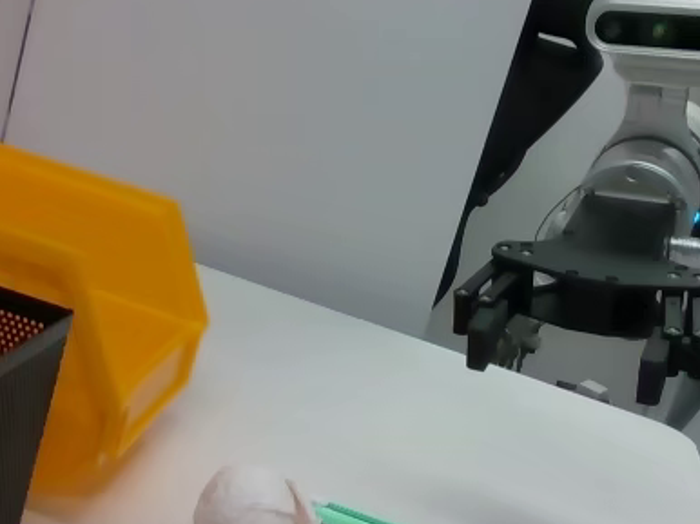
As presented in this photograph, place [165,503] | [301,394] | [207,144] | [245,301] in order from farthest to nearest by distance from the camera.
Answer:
[207,144] > [245,301] > [301,394] > [165,503]

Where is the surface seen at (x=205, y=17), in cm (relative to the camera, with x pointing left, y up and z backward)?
(12.2, 20.8, -93.3)

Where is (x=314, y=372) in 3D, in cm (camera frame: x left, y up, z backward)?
(2.4, -7.6, -75.5)

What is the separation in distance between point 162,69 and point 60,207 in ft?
1.236

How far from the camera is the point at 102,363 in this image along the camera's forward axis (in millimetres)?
472

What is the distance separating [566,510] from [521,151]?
1.725 meters

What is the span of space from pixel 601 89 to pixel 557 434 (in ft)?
6.666

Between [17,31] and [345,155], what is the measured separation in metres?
0.295

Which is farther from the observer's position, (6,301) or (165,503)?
(165,503)

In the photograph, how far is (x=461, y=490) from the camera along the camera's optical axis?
64.2 centimetres

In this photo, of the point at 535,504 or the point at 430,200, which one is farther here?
the point at 430,200

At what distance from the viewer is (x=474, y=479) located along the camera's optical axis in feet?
2.169

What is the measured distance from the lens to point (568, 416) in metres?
0.824

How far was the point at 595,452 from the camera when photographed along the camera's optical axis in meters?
0.769

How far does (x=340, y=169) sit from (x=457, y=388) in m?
0.239

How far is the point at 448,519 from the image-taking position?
0.601 meters

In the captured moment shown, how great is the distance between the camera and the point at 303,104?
0.941 m

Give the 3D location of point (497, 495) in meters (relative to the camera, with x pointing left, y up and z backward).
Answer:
(-0.086, -0.137, -0.651)

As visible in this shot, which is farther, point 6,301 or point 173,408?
point 173,408

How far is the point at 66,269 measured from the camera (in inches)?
18.28

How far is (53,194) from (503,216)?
2.242 meters

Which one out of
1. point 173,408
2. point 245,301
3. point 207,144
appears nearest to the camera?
point 173,408

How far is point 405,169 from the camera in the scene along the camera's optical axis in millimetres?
946
